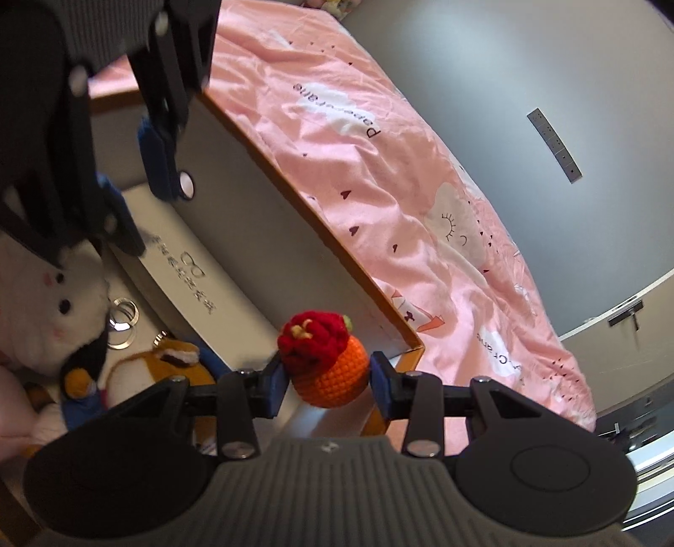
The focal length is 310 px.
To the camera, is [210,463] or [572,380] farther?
[572,380]

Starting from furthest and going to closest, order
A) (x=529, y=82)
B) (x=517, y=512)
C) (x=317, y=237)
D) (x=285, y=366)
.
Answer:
(x=529, y=82) → (x=317, y=237) → (x=285, y=366) → (x=517, y=512)

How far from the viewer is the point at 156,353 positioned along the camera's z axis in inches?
5.38

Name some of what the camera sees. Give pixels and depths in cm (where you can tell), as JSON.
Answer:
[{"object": "crocheted orange", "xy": [327, 362], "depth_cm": 12.6}, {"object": "white plush", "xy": [55, 295]}]

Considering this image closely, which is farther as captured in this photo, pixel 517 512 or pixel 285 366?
pixel 285 366

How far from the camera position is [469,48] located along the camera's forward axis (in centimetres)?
126.7

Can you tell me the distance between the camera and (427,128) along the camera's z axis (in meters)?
0.577

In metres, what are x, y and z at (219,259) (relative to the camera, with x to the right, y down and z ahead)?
(-0.082, -0.017, 0.220)

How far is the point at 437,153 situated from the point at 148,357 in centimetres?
60.3

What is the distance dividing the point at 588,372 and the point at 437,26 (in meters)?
2.259

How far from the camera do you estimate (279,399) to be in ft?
0.363

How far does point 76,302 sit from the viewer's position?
0.116 meters

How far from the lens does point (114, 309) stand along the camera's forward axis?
175mm

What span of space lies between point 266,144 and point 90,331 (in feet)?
0.909

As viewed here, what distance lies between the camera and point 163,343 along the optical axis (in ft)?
0.461

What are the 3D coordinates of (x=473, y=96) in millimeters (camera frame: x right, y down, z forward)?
(780, -1029, 1392)

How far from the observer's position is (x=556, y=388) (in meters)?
0.683

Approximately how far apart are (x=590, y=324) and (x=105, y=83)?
2105 millimetres
